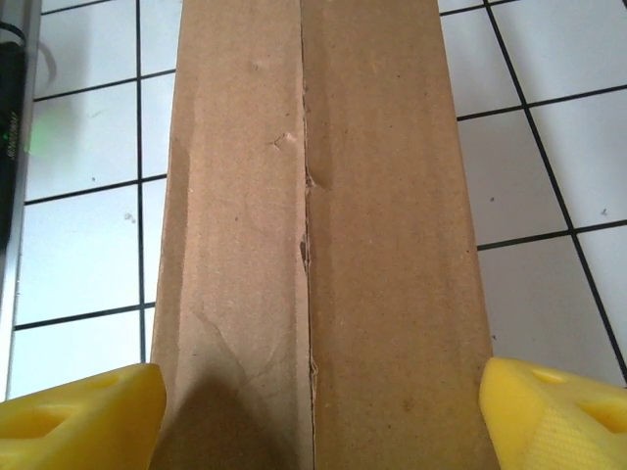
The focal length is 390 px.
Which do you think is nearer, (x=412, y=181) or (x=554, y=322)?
(x=412, y=181)

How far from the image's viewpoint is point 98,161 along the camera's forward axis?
1.032 feet

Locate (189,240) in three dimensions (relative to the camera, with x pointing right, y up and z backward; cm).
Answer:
(-3.6, 0.0, -11.1)

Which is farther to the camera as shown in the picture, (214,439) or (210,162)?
(210,162)

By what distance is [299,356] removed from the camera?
0.099 m

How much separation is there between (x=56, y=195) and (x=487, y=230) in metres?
0.331

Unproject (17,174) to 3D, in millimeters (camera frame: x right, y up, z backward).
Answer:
(-246, 54, -319)

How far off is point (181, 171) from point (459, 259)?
0.085 m

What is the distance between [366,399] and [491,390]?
29mm

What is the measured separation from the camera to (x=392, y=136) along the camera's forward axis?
0.116 metres

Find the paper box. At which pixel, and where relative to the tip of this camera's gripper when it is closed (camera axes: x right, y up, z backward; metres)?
(323, 225), offset (0.001, 0.038, -0.016)

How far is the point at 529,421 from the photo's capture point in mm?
73

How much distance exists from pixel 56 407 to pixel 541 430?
89 millimetres

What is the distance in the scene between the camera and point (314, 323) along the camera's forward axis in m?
0.101

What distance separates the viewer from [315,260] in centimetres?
10.6

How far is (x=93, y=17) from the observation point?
363 millimetres

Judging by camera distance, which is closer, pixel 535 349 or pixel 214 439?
pixel 214 439

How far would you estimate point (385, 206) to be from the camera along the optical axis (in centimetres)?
11.0
